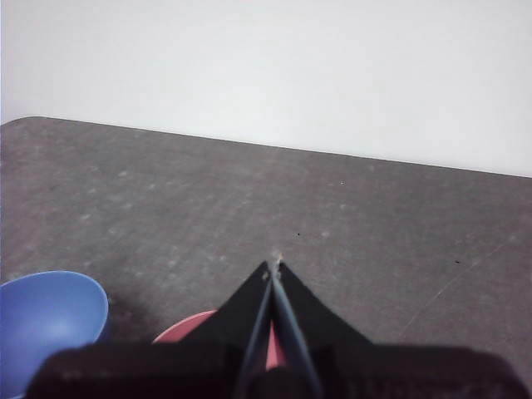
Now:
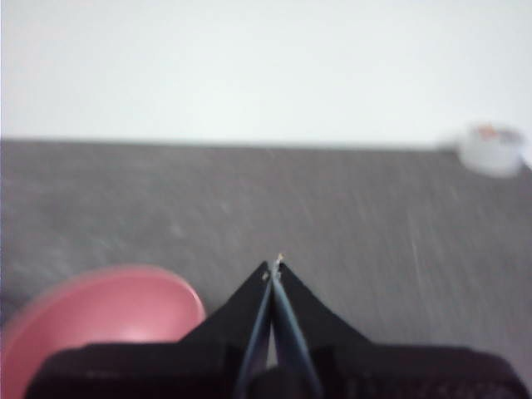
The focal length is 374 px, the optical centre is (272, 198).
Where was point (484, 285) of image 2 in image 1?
out of view
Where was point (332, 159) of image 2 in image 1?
[439, 186]
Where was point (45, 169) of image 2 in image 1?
[156, 166]
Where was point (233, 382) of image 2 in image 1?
on the gripper
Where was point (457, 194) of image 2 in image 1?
out of view
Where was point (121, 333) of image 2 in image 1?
hidden
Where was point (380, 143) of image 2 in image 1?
[496, 171]
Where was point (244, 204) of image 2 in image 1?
[341, 230]
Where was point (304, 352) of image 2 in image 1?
on the gripper
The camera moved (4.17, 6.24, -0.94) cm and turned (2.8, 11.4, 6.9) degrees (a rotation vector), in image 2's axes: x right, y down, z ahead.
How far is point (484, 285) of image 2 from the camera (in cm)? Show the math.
Match in image 1: out of view, so can't triangulate
Depth by eye ~ 44.0 cm
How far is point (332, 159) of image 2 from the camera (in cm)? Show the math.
Match in image 1: (439, 186)
Lens distortion: small
Corrected for the turn = (439, 186) rotated by (-2.8, -11.4, -6.9) degrees = (355, 190)
Parallax in y = 190 - 159 = 31 px
Pixels from centre = 190 - 198 = -8 px
Depth = (focal length * move down - pixels from centre * move ahead) / parallax = (374 * 6.24 - (-8) * (-0.94)) / 31 = (2333.76 - 7.52) / 31 = 2326.24 / 31 = 75.0 cm
